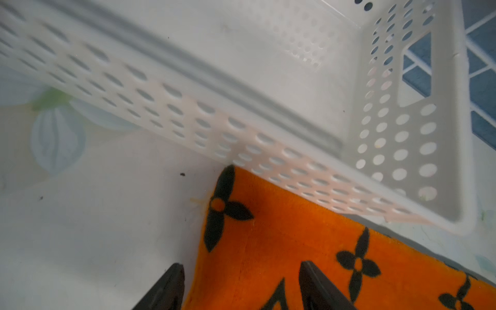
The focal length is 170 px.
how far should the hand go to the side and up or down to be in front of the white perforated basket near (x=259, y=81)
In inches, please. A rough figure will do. Right by 1 in, up by 3 in.
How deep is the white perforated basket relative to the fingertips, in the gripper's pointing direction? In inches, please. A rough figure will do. 5 in.
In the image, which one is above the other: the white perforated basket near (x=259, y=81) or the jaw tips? The white perforated basket near (x=259, y=81).
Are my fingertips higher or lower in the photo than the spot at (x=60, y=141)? Lower.
